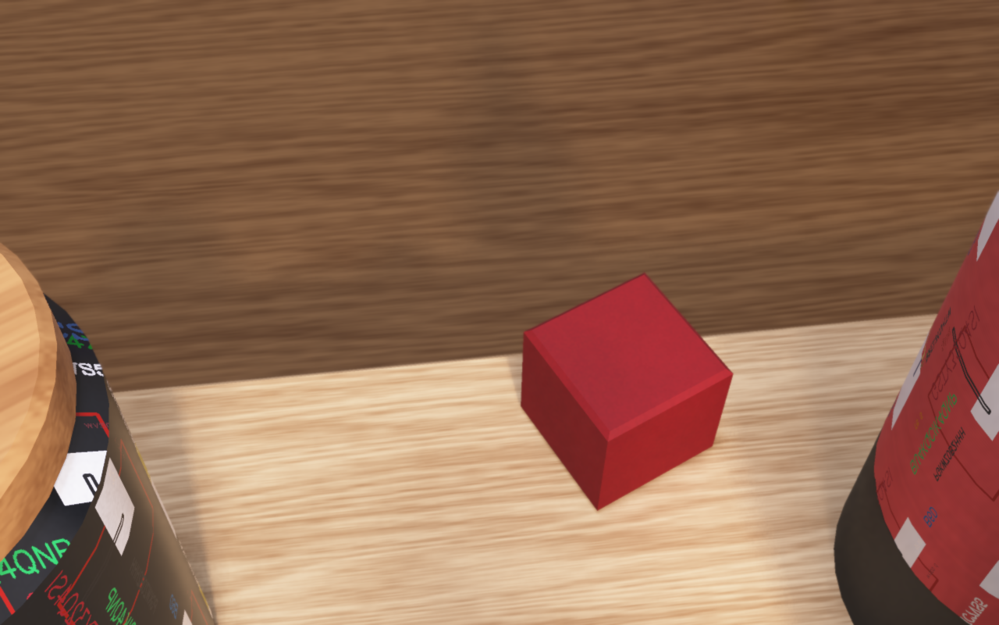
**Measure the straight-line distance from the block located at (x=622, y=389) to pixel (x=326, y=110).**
111.5 centimetres.

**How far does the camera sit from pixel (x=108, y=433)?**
19.6 centimetres.

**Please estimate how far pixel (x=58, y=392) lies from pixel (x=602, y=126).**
119.2 centimetres.

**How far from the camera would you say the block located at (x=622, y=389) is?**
28.6 centimetres.

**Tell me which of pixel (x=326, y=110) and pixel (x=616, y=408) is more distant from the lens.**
Pixel (x=326, y=110).

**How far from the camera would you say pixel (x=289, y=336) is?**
116.3 centimetres.

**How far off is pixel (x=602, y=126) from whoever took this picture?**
134.0 centimetres.

